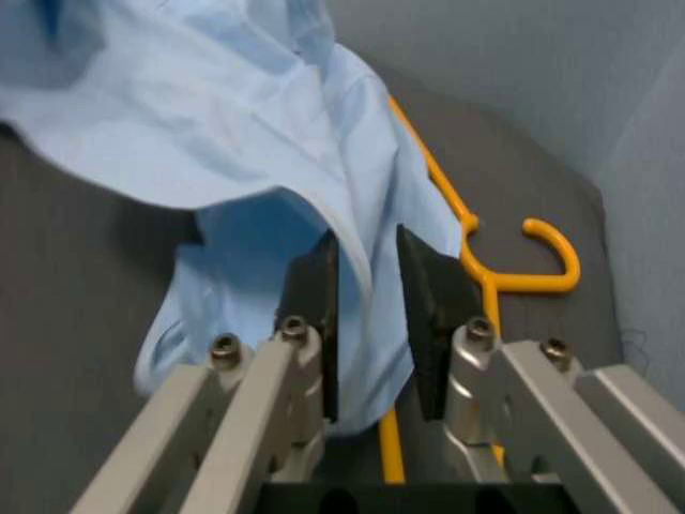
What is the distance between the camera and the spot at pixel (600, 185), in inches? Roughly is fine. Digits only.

16

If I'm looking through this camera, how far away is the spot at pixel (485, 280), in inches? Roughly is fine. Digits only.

11

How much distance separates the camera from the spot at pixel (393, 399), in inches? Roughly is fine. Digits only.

8

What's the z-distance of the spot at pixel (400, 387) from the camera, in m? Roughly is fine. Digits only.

0.21

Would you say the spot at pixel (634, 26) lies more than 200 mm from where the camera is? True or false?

True

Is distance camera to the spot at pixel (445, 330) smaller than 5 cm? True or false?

False

